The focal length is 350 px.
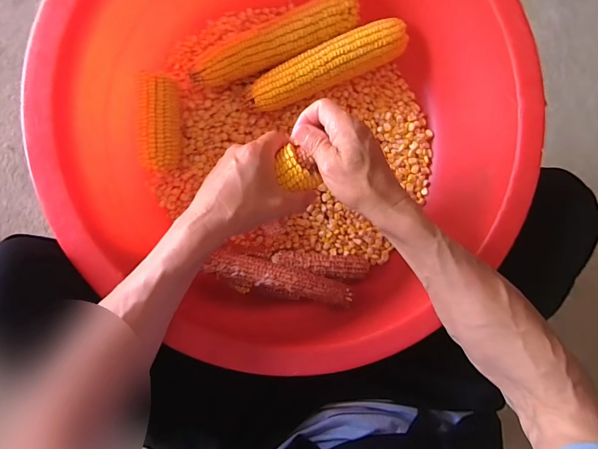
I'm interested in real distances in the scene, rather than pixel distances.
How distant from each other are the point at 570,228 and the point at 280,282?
0.382 meters

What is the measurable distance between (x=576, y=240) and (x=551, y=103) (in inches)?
27.74

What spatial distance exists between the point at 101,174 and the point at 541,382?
1.601ft

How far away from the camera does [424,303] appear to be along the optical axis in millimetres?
384

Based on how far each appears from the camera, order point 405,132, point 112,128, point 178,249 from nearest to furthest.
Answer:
point 178,249 < point 112,128 < point 405,132

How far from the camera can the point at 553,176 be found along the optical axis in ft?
1.557

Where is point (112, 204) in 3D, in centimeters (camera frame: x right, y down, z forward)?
(-21.3, -2.3, 40.0)

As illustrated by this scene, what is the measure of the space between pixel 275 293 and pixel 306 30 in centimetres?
33.4

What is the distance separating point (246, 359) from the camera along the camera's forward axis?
1.222ft

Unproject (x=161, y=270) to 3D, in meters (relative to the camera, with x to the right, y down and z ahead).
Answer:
(-0.118, 0.040, 0.303)

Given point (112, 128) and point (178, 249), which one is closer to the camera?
point (178, 249)

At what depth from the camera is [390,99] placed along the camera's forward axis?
0.495 m

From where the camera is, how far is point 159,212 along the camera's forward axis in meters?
0.464

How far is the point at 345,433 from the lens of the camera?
39.7 centimetres

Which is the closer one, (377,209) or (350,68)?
(377,209)

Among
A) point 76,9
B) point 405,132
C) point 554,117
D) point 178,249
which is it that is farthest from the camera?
point 554,117

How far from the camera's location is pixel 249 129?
0.476m

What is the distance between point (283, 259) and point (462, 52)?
0.337 meters

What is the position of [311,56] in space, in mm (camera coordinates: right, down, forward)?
(16, -208, 434)

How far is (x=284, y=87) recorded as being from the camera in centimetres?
43.1

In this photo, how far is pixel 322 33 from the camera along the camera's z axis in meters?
0.441

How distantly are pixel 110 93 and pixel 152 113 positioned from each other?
5.5 cm

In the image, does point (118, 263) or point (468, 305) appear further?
point (118, 263)
